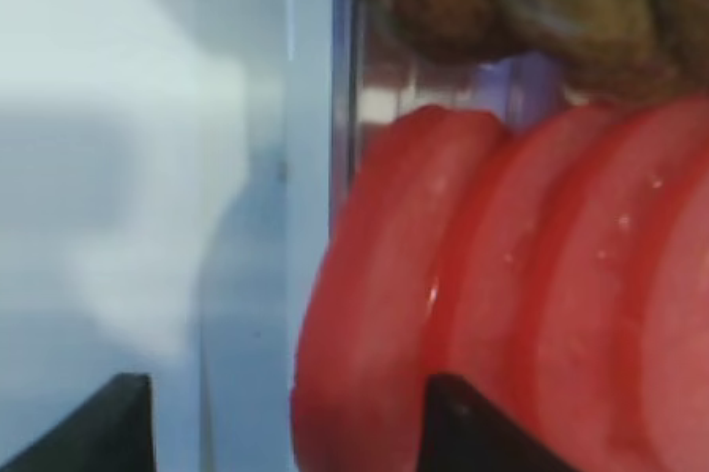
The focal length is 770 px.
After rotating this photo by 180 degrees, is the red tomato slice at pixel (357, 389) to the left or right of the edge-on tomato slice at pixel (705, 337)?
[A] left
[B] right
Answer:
B
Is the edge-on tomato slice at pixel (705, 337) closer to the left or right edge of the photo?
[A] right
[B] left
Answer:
A
